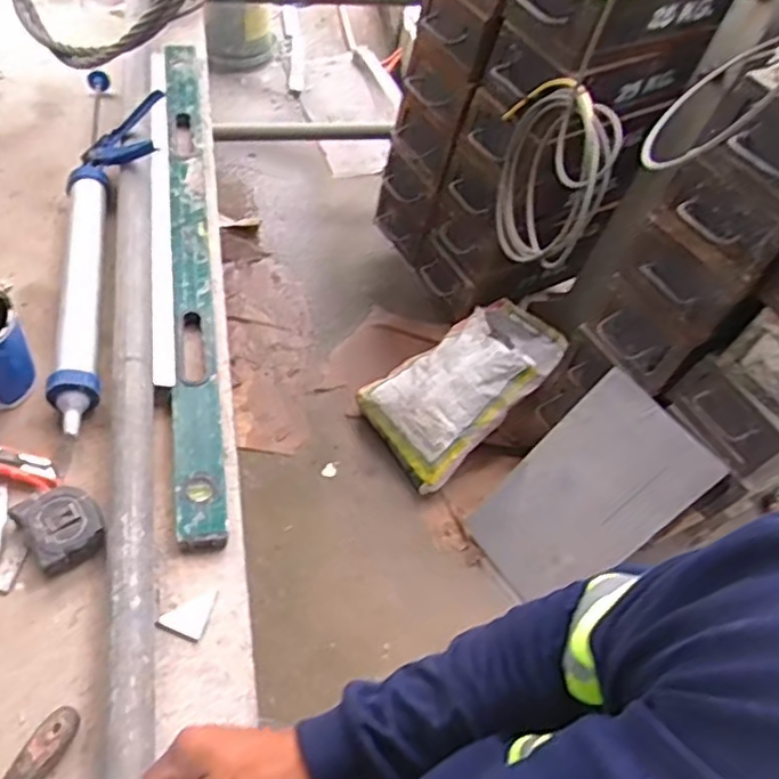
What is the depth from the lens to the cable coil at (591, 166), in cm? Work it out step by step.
Edges: (567, 76), (550, 270)
Actual span across the line of sight ≈ 37.1 cm
Span in pixels = √((567 - 550)² + (270 - 76)²) = 195 px
Focal length ≈ 710 px
Distance = focal length · actual span / span in pixels = 710 · 37.1 / 195 = 135.1 cm
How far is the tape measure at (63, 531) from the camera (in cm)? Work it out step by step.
Edges: (27, 548), (100, 508)
Actual span across the line of sight ≈ 9.1 cm
Span in pixels = √((100 - 27)² + (548 - 508)²) = 83 px
Distance = focal length · actual span / span in pixels = 710 · 9.1 / 83 = 77.8 cm
